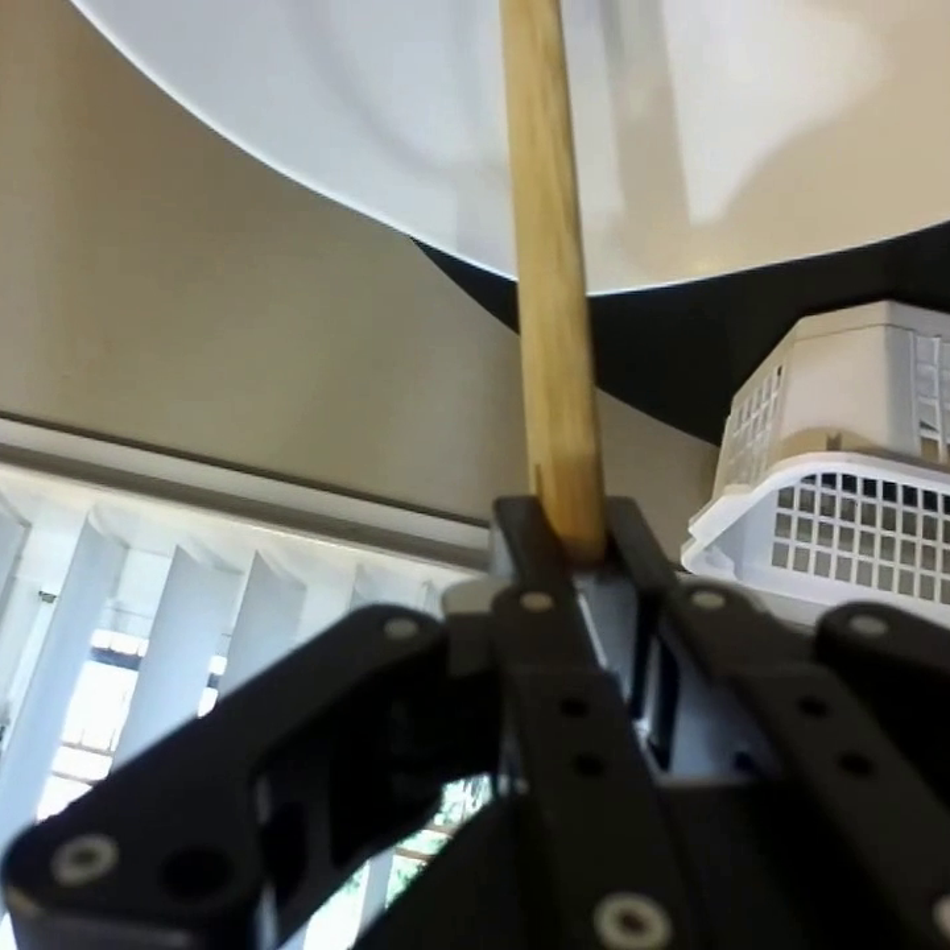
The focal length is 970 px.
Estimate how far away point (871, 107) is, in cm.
25.8
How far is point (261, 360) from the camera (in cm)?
74.8
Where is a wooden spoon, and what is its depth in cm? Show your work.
Pixel: (556, 302)
Endpoints: (517, 285), (584, 279)
Apparent size = sqrt((584 - 517)^2 + (285 - 279)^2) = 67 px
Physical size ≈ 1.1 cm
Distance from the camera = focal length * physical size / apparent size = 970 * 1.1 / 67 = 15.9 cm
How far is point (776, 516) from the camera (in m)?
0.64
